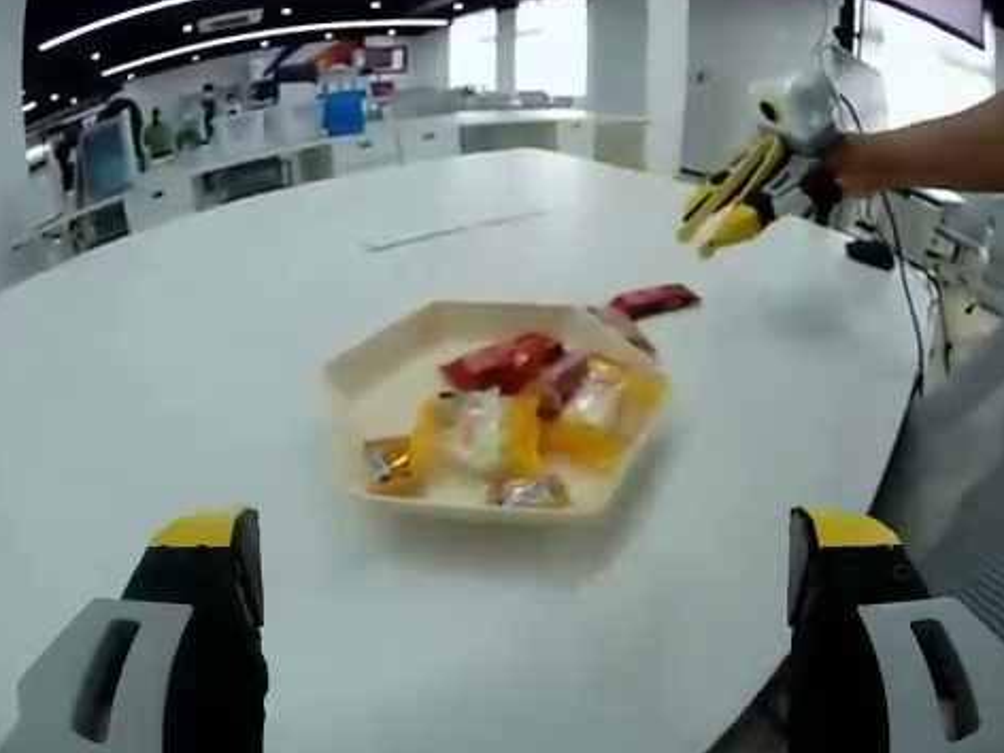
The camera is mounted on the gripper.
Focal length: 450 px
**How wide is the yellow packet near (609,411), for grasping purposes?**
about 43 millimetres

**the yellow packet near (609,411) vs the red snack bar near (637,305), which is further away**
the red snack bar

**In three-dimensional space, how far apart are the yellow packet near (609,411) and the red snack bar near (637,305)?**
about 175 millimetres

